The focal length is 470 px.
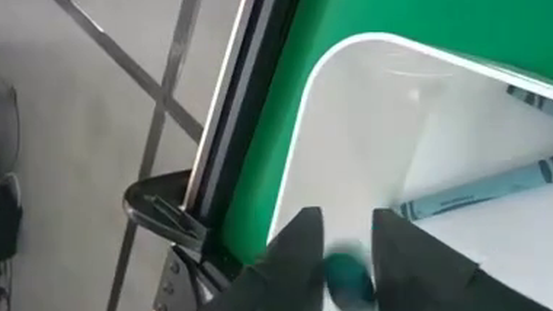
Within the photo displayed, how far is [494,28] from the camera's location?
17.5 cm

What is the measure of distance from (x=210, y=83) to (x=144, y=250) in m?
0.844

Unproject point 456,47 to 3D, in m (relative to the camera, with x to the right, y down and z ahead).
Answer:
(0.073, -0.044, 0.186)

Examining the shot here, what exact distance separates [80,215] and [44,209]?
1.428 ft

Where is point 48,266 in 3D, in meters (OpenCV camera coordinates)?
(-1.281, 0.628, 2.745)

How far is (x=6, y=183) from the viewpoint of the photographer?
2.993m

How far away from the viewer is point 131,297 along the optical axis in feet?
7.058

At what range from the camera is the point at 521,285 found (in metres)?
0.184

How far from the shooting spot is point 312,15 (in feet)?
0.768

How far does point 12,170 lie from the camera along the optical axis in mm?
2908

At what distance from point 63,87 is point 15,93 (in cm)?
60.6

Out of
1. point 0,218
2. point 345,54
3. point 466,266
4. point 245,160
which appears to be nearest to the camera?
point 466,266

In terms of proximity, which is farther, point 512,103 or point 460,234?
point 460,234

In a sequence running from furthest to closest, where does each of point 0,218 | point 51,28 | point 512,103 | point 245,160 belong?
point 0,218, point 51,28, point 245,160, point 512,103

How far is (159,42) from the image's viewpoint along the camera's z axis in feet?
5.619

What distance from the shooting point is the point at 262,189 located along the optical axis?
0.278m

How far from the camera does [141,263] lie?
203.5cm

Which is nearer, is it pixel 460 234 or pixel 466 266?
pixel 466 266

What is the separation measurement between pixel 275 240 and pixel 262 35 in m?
0.174

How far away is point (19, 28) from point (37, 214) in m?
1.024

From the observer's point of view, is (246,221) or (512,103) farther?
(246,221)

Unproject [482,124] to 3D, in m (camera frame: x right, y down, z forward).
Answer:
(0.083, -0.013, 0.185)

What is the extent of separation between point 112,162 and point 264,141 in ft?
6.345
